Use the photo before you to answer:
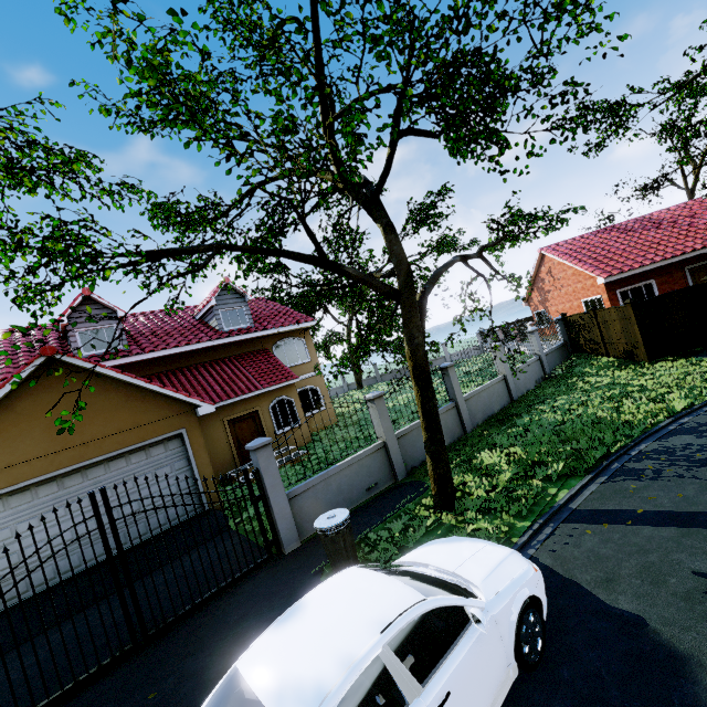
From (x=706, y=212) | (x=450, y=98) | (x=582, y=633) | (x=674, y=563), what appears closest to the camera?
(x=582, y=633)

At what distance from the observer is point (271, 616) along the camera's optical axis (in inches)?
226

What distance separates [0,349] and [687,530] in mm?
21631

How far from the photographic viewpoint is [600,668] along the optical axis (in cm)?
359

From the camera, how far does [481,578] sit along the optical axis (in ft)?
13.1

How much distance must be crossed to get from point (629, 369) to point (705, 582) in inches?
497

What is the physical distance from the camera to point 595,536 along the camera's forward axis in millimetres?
5504

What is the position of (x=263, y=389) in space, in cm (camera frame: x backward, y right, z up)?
(-1647, -419, -167)

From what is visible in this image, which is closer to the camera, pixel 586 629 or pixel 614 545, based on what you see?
pixel 586 629

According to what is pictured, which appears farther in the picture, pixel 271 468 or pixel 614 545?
pixel 271 468

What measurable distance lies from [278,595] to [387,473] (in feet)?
14.5

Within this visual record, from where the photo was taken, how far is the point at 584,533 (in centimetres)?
566

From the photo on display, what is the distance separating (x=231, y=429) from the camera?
15.6 meters

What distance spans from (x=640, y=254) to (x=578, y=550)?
20.8 metres

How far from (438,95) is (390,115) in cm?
371

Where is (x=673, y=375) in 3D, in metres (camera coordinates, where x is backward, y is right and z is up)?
(-11.77, 10.64, -0.72)

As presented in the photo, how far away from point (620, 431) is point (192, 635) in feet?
33.5

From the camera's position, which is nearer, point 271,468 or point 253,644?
point 253,644

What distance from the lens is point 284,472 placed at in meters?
13.3

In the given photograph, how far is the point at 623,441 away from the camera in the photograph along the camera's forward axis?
8.46 metres

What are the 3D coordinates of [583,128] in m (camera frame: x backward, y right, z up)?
(-7.38, 4.81, 4.70)

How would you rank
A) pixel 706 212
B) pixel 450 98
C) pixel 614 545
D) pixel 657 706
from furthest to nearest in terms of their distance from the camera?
pixel 706 212 → pixel 450 98 → pixel 614 545 → pixel 657 706

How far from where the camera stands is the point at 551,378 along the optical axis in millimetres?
16672
